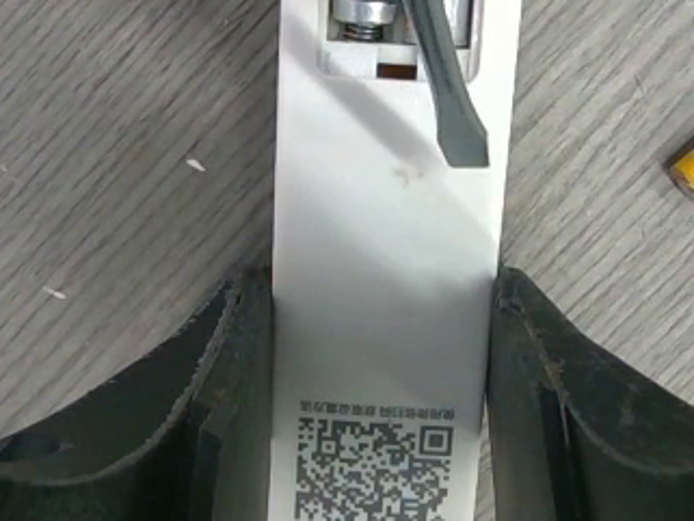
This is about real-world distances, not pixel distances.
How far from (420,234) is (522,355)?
3.2 cm

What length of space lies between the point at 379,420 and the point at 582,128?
6.1 cm

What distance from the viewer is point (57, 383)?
16.0 centimetres

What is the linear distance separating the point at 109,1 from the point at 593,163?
0.288ft

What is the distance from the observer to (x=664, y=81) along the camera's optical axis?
0.472 feet

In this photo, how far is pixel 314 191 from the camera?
0.127 metres

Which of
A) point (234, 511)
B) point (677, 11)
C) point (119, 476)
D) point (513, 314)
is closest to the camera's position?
point (119, 476)

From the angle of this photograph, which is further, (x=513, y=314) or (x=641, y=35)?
(x=641, y=35)

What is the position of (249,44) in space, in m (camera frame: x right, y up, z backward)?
(-0.016, 0.037, -0.142)

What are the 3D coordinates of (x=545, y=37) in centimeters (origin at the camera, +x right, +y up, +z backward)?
(3.4, 3.8, -14.2)

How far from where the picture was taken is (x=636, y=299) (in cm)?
15.6

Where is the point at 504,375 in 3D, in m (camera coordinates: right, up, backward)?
(0.021, -0.015, -0.112)

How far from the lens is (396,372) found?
13.4 centimetres

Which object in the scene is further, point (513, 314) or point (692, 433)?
point (513, 314)

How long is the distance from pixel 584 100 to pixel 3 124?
0.100m

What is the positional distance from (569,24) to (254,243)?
6.7 cm

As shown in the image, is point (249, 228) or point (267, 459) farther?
point (249, 228)

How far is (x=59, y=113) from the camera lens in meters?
0.146

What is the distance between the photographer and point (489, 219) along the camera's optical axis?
128 millimetres

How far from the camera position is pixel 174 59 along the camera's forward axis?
143 mm

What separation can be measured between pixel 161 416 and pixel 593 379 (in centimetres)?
4.6

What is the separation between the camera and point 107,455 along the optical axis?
0.073 meters

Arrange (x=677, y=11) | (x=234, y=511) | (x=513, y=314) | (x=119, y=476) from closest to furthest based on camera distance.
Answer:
(x=119, y=476), (x=234, y=511), (x=513, y=314), (x=677, y=11)
